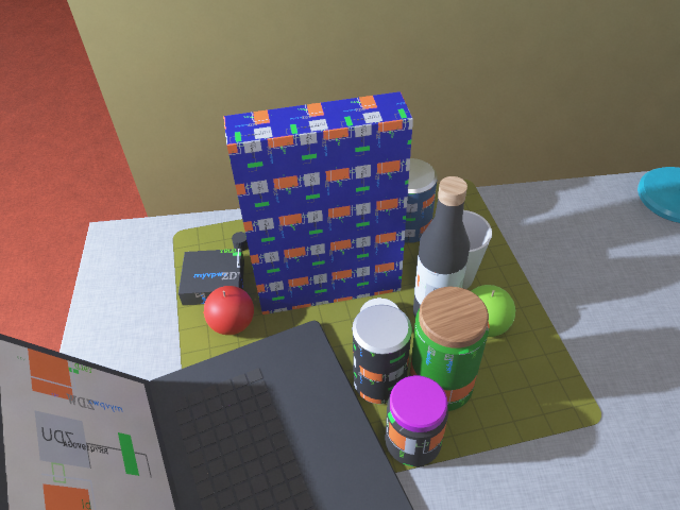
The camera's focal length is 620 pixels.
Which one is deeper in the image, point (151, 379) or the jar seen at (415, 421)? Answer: point (151, 379)
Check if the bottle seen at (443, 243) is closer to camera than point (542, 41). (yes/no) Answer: yes
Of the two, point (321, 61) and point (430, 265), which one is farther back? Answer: point (321, 61)
